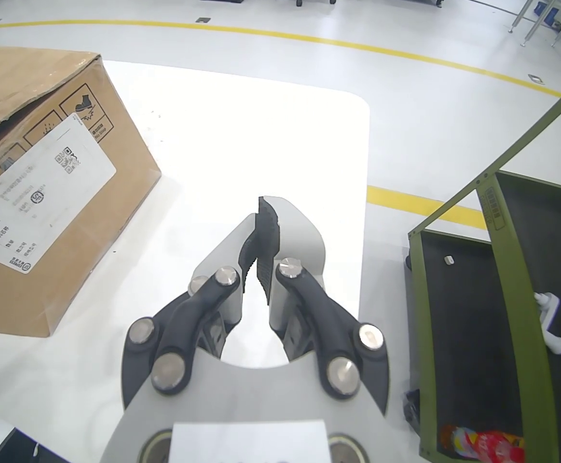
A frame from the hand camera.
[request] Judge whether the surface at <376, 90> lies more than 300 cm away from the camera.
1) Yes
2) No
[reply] 2
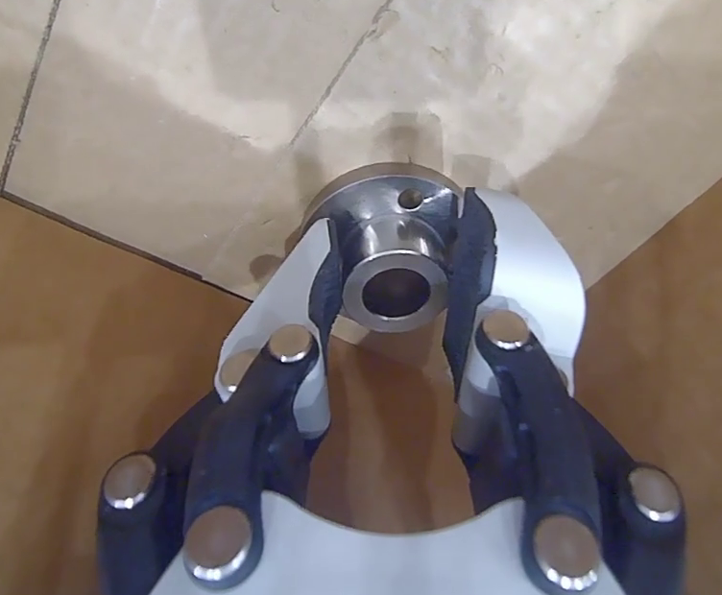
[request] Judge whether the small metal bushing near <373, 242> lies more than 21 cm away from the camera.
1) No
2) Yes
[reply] 1
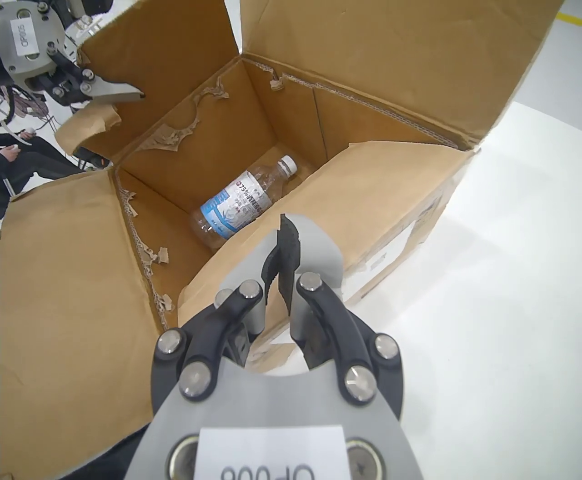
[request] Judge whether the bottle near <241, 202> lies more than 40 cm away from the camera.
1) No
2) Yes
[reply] 1
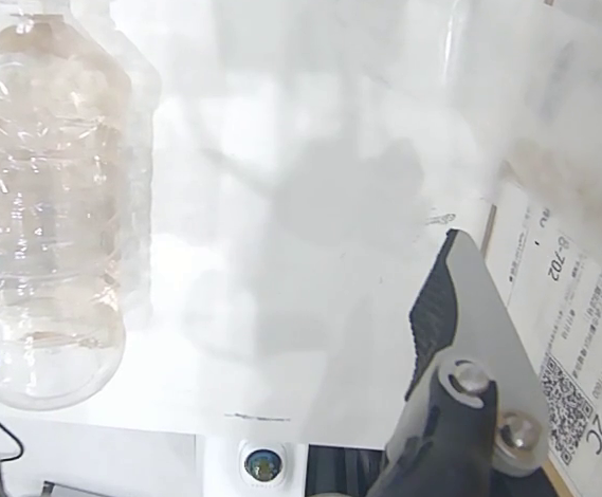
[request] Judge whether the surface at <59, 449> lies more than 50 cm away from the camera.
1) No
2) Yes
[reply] 2
